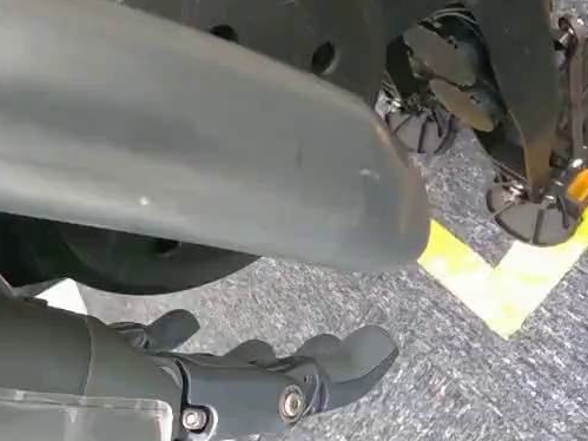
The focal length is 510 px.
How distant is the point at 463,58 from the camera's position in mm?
223

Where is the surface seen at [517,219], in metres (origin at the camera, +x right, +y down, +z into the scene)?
(0.163, -0.001, 0.389)

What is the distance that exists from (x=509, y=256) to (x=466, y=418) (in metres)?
0.14

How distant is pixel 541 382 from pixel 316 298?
0.23 m

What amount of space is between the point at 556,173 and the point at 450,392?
0.657 ft

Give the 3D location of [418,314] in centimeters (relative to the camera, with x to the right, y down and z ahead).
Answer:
(11.0, 8.3, 46.7)

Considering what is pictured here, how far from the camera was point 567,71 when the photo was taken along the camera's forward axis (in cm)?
27.0

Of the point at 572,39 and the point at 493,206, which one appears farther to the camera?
the point at 493,206

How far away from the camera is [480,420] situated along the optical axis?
42.3cm

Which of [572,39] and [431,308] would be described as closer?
[572,39]

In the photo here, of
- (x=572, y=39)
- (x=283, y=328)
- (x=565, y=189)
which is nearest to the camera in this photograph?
(x=572, y=39)

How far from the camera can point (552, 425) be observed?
384 mm

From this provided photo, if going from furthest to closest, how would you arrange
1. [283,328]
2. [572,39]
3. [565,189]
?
[283,328] > [565,189] > [572,39]

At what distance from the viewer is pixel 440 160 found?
0.45m

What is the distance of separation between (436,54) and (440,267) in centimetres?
25.2

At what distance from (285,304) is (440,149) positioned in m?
0.26

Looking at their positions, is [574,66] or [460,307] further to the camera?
[460,307]

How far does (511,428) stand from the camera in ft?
1.33

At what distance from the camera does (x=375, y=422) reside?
1.643 ft

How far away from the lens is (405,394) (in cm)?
47.6

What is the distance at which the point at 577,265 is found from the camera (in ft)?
1.22

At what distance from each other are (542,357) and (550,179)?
132 millimetres

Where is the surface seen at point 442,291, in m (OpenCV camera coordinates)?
(0.125, 0.061, 0.450)
